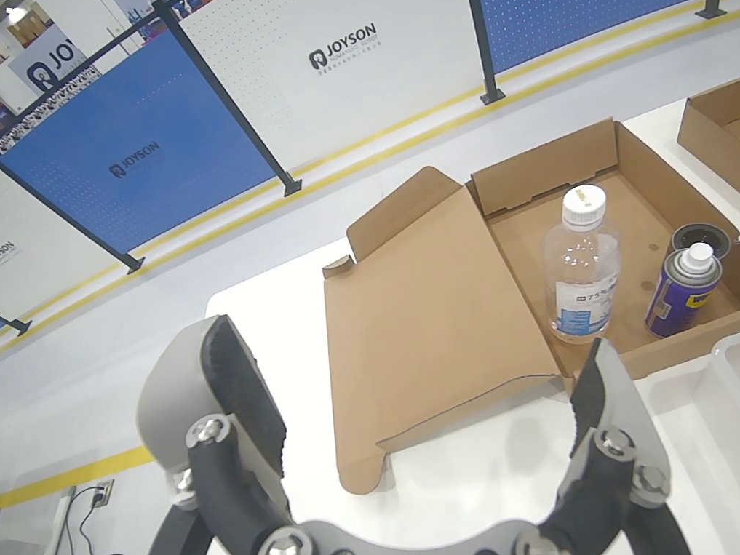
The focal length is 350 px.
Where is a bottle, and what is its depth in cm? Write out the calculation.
Location: (581, 272)
Endpoints: (544, 266), (620, 262)
Span in the image = √((620 - 544)² + (266 - 262)²) = 76 px
Real span ≈ 6.1 cm
Depth = focal length · real span / span in the image = 350 · 6.1 / 76 = 28.1 cm
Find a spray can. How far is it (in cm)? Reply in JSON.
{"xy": [682, 290], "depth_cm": 29.5}
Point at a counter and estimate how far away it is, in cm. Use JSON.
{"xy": [479, 475], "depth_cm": 35.5}
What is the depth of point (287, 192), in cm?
238.3
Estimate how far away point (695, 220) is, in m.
0.377
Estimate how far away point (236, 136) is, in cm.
214.8
